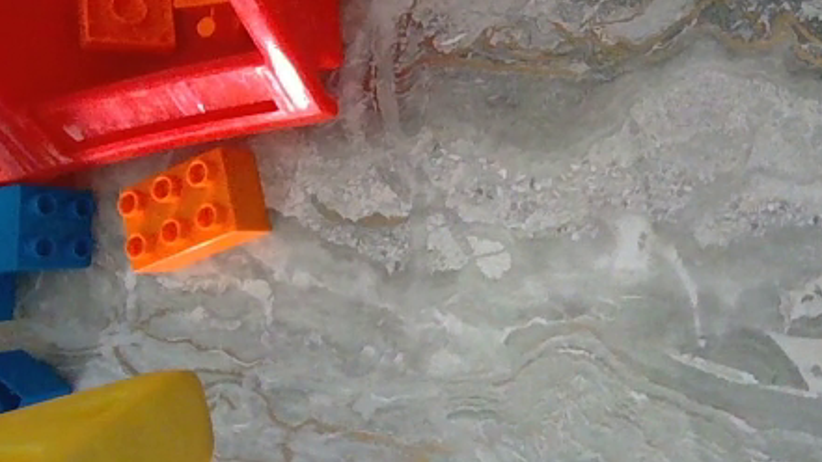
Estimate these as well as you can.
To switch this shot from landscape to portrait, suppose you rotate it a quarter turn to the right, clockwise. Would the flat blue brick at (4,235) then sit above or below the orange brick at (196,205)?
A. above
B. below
A.
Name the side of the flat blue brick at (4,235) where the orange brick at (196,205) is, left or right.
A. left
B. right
B.
